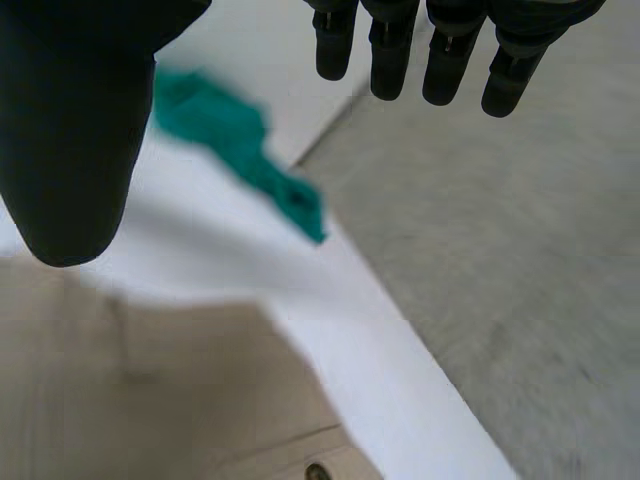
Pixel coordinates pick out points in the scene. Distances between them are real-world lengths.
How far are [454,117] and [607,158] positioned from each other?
269 mm

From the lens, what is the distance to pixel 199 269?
38.8cm

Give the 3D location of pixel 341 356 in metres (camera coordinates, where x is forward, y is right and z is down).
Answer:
(0.448, 0.028, 0.136)

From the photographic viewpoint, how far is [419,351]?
0.648m

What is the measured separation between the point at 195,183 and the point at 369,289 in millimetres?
349

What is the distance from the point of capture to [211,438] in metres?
0.260

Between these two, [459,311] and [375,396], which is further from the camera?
[459,311]

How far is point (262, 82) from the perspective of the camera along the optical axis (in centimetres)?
80.5

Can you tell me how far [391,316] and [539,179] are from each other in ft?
1.086

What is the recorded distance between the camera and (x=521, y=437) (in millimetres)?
569

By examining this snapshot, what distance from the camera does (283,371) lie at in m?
0.357

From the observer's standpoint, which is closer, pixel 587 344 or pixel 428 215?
pixel 587 344

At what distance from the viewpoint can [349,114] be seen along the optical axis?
36.82 inches

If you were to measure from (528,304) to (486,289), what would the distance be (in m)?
0.066

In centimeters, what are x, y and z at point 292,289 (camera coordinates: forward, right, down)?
(48.5, -3.0, 6.5)

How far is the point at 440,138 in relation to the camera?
0.768 meters

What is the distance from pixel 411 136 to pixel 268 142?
31.6 centimetres

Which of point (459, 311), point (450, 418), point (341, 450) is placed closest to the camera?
point (341, 450)

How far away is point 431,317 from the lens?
27.37 inches

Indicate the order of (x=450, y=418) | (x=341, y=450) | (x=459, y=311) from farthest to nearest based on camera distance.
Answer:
(x=459, y=311) > (x=450, y=418) > (x=341, y=450)

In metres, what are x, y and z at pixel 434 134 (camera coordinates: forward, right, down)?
(0.778, 0.233, -0.202)

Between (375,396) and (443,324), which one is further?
(443,324)

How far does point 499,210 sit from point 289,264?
38.0 centimetres
